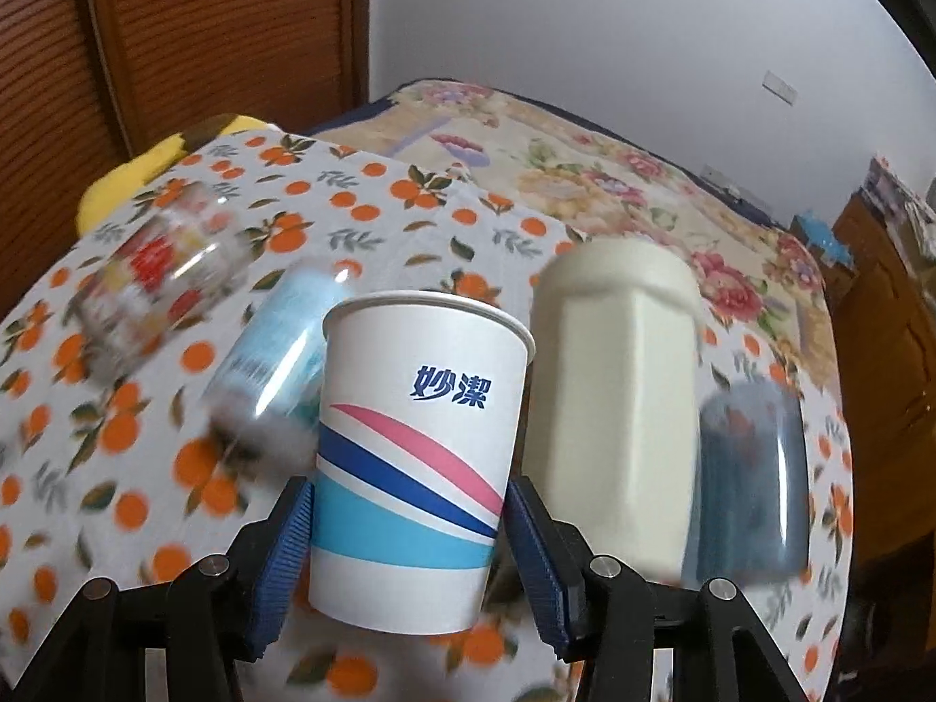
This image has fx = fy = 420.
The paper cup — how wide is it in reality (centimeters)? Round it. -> Probably around 5 cm.
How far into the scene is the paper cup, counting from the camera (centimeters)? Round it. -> Depth: 10 cm.
